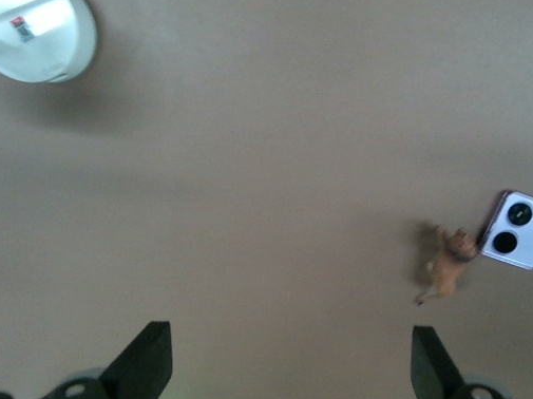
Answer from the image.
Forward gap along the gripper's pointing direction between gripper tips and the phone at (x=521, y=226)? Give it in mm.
Roughly 337 millimetres.
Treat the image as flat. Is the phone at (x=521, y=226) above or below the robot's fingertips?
The phone at (x=521, y=226) appears above the robot's fingertips in the image.
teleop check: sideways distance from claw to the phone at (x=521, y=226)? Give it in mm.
Roughly 260 millimetres to the right for the phone at (x=521, y=226).
